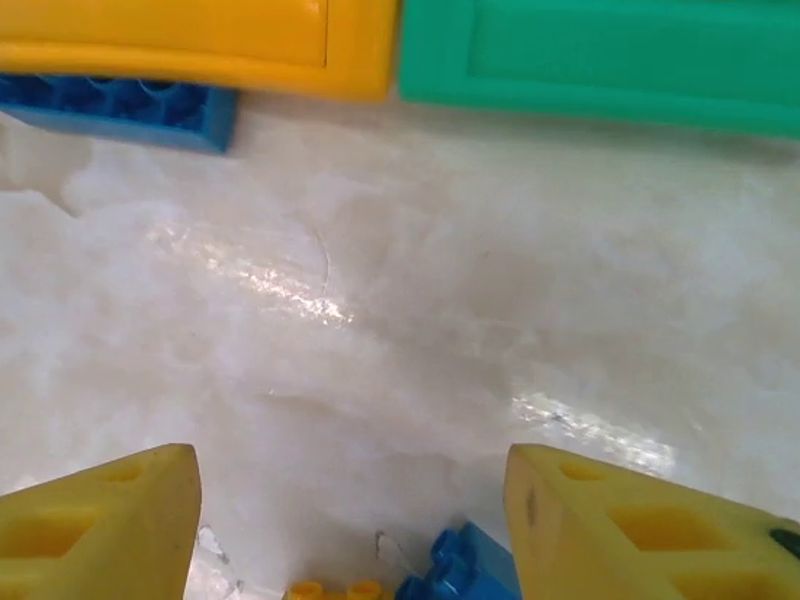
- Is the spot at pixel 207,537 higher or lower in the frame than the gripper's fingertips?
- lower
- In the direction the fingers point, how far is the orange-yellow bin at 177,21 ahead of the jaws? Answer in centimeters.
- approx. 7.9 cm
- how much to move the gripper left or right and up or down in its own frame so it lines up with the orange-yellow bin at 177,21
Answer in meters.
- 0.042 m left; 0.064 m up
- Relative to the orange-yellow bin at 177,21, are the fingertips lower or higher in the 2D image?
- lower
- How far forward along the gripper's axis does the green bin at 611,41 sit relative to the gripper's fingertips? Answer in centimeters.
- approx. 6.2 cm
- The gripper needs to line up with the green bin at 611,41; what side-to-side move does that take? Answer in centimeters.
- 5.7 cm right
